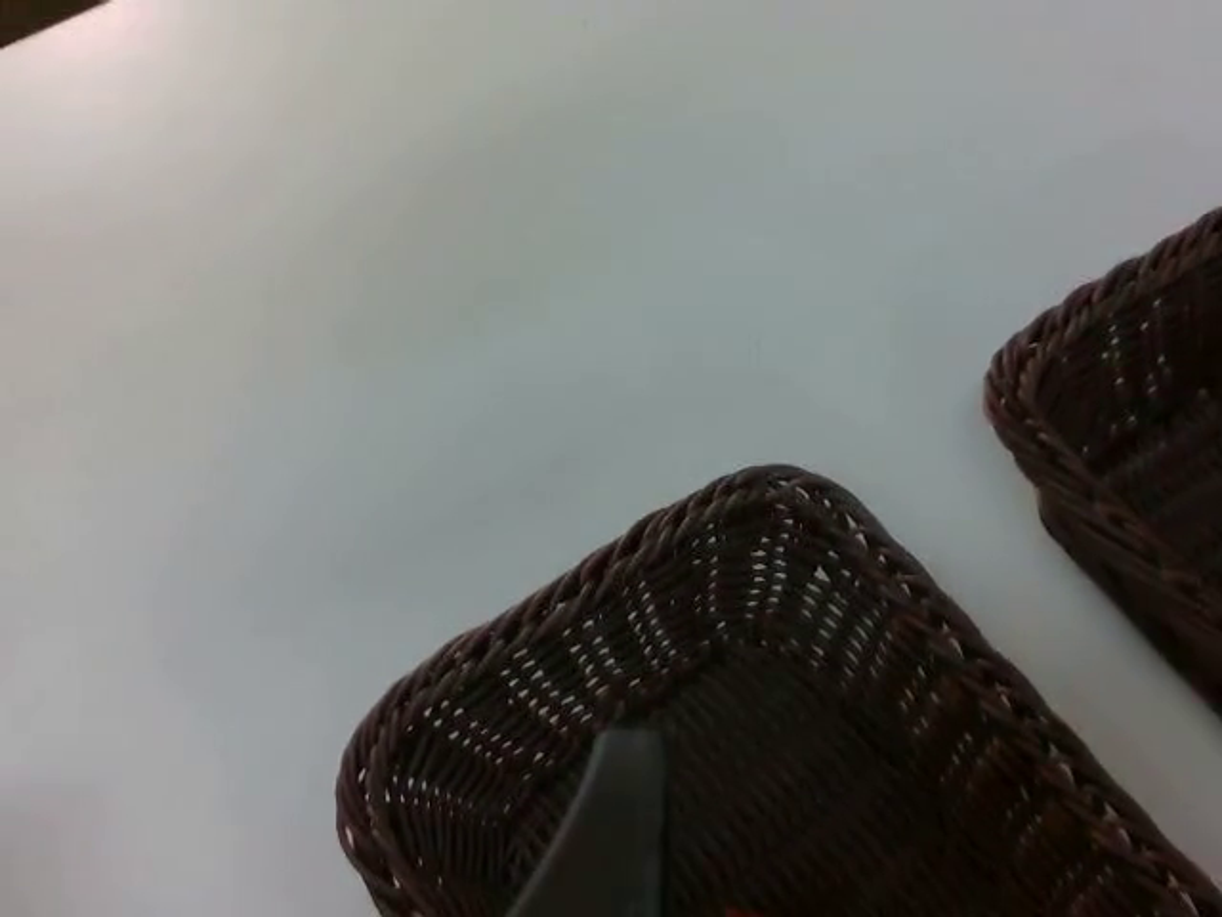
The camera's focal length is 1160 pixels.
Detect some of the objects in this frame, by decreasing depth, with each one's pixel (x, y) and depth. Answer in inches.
- brown wicker basket: [1110, 402]; 16.9 in
- brown wicker basket: [841, 738]; 15.7 in

